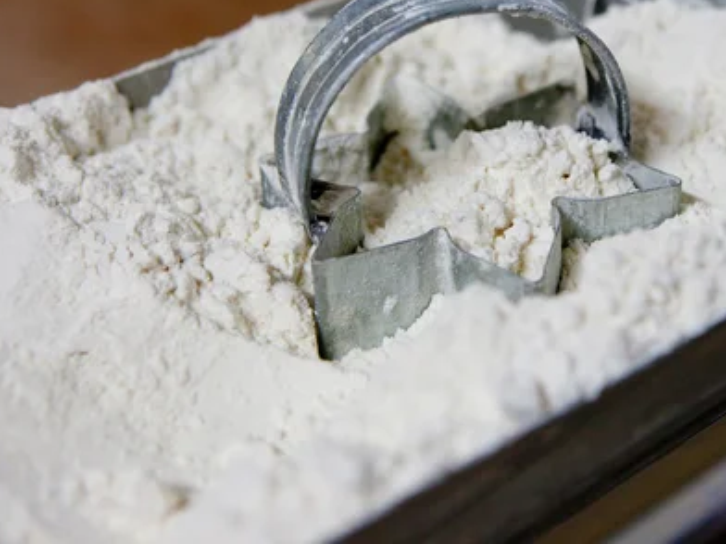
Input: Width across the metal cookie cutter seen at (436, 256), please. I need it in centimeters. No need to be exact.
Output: 6 centimeters
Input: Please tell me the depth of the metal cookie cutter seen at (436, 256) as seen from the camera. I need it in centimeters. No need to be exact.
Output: 30 centimeters
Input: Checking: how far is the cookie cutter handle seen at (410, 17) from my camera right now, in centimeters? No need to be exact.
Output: 29 centimeters
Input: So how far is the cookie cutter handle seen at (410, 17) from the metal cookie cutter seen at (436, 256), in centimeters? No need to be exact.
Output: 4 centimeters
